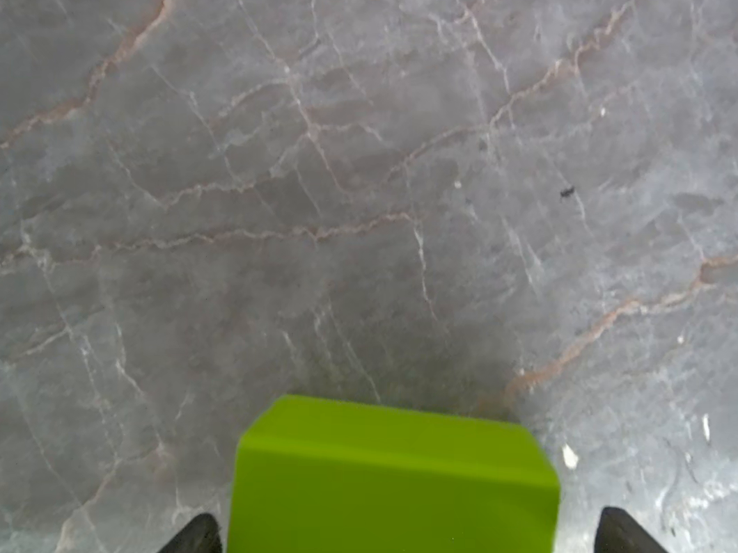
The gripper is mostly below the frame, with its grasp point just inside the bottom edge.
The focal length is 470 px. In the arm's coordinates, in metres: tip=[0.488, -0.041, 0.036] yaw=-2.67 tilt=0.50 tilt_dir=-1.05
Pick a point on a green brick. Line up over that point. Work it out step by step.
Green brick: at (393, 516)
Where the gripper would land: (408, 543)
Error right in the image ≈ -0.002 m
Error up in the image ≈ 0.012 m
Image right, in the arm's axes = (cos(yaw), sin(yaw)) = (cos(-2.67), sin(-2.67)) = (-0.891, -0.454)
Image up, in the arm's axes = (-sin(yaw), cos(yaw)) = (0.454, -0.891)
Move = error right × image right + error up × image up = -0.002 × (-0.891, -0.454) + 0.012 × (0.454, -0.891) = (0.007, -0.010) m
New position = tip + move = (0.488, -0.041) + (0.007, -0.010) = (0.495, -0.051) m
Distance to move = √(0.007² + (-0.010)²) = 0.012 m
Lined up to begin with (within 0.02 m)? 0.012 < 0.02, so yes
